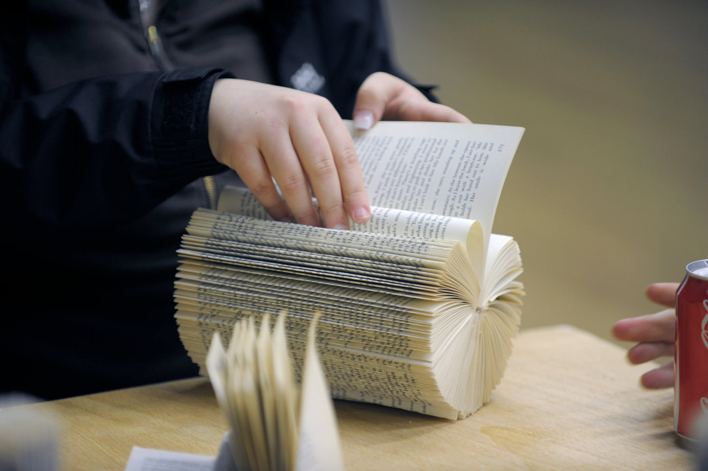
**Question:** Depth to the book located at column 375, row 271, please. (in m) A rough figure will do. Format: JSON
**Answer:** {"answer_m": 0.44}

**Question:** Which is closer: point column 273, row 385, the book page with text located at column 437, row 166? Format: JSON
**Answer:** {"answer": "point column 273, row 385"}

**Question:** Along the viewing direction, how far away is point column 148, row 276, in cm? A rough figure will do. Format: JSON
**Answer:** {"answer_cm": 59}

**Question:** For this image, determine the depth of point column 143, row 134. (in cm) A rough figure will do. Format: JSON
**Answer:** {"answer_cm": 49}

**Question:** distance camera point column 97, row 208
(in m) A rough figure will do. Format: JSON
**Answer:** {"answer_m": 0.50}

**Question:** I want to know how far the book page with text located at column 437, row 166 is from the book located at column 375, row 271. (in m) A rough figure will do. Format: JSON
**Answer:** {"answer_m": 0.08}

